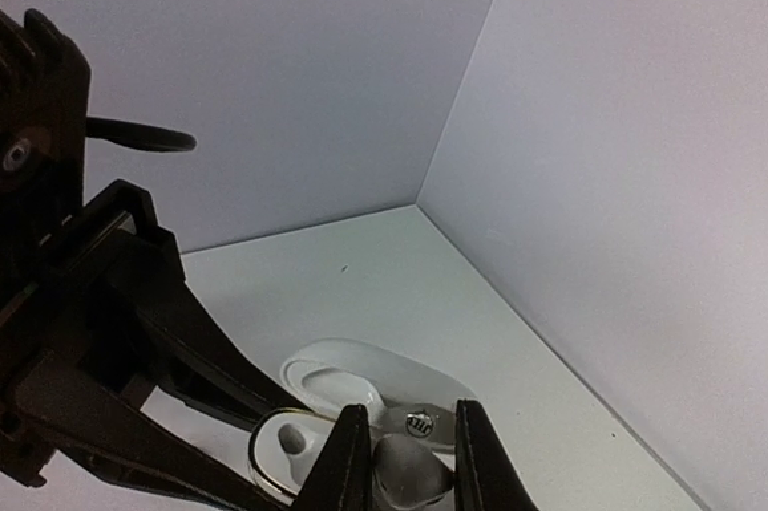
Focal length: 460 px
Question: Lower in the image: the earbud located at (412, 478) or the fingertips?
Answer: The earbud located at (412, 478).

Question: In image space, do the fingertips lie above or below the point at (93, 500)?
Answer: Above.

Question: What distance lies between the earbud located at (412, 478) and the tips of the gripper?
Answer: 0.014m.

